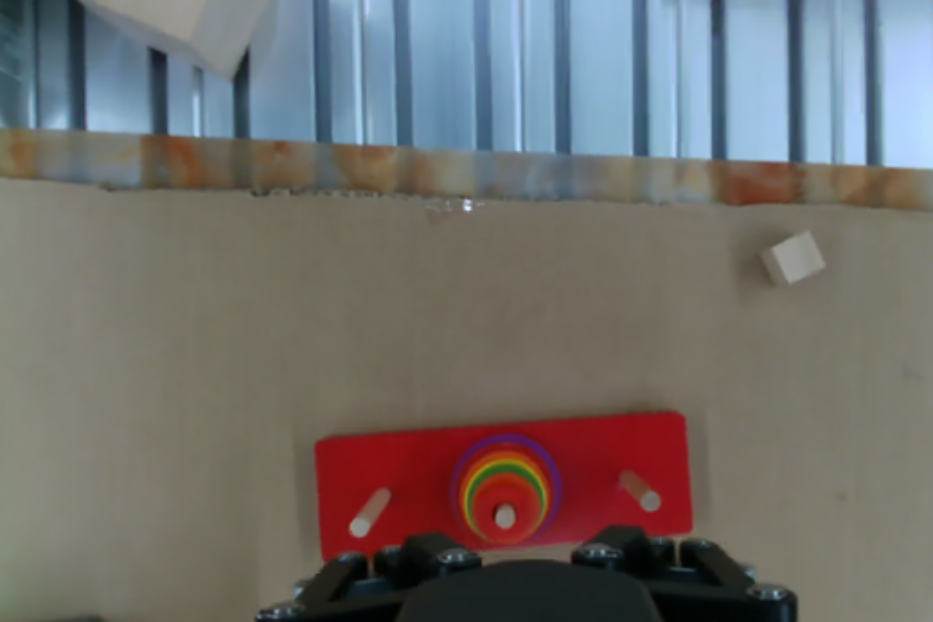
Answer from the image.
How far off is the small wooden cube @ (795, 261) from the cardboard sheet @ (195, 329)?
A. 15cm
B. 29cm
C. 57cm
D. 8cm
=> B
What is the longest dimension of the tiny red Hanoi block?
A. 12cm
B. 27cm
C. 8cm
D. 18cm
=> D
